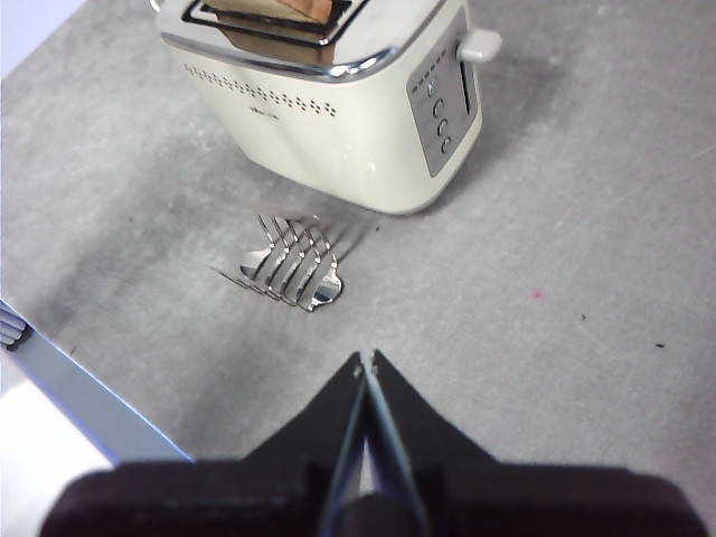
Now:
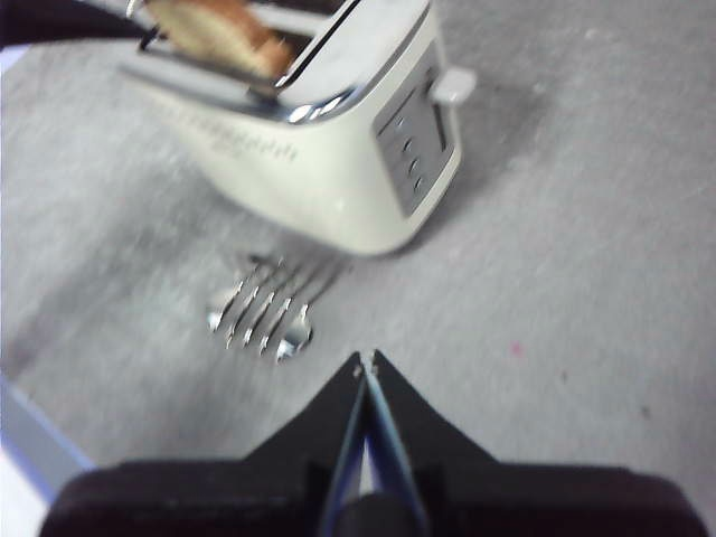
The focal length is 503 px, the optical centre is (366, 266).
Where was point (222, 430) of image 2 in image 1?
[260, 375]
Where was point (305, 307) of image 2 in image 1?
[335, 263]
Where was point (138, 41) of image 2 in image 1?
[184, 8]
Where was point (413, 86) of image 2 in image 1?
[443, 48]
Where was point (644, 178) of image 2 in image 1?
[656, 139]
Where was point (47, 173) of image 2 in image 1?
[78, 148]
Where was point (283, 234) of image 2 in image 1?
[311, 197]
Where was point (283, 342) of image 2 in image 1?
[316, 295]
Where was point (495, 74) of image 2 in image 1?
[512, 48]
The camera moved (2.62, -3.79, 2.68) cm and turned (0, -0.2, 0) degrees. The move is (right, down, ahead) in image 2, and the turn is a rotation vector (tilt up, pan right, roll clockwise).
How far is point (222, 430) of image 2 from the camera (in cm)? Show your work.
Same point in image 1: (260, 375)
Lens distortion: small
With the camera's turn undone = (260, 375) rotated by (0, 0.2, 0) degrees = (262, 375)
Parallax in y = 375 - 430 = -55 px
Pixels from centre = 375 - 266 = 109 px
Depth = (focal length * move down - pixels from centre * move ahead) / parallax = (503 * (-3.79) - 109 * 2.68) / (-55) = (-1906.37 - 292.12) / (-55) = -2198.49 / (-55) = 40.0 cm
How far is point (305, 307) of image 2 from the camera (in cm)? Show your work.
Same point in image 1: (335, 263)
Lens distortion: small
With the camera's turn undone = (335, 263) rotated by (0, 0.2, 0) degrees = (337, 263)
Parallax in y = 263 - 307 = -44 px
Pixels from centre = 263 - 266 = -3 px
Depth = (focal length * move down - pixels from centre * move ahead) / parallax = (503 * (-3.79) - (-3) * 2.68) / (-44) = (-1906.37 - (-8.04)) / (-44) = -1898.33 / (-44) = 43.1 cm
